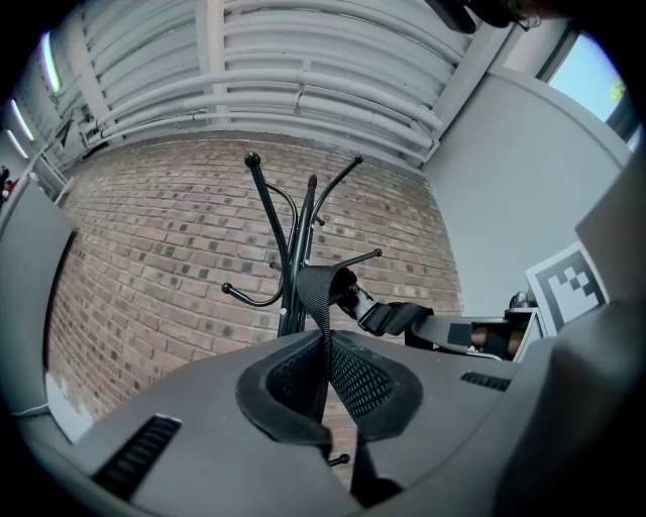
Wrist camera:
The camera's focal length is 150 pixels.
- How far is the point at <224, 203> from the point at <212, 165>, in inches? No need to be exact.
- Somewhere around 14 inches.
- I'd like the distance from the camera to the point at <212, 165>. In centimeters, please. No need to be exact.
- About 70 centimeters from the camera.
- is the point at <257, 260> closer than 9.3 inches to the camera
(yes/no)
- No.
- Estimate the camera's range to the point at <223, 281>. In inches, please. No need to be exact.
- Maybe 19 inches.
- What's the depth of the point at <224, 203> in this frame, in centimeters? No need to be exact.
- 61 centimeters from the camera.
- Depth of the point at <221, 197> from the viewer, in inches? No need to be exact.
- The point at <221, 197> sits about 24 inches away.
